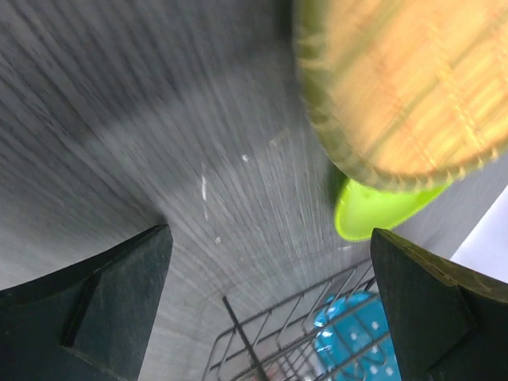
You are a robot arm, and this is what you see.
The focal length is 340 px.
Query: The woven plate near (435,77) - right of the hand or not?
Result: yes
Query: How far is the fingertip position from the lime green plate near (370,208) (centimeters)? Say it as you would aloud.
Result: eleven centimetres
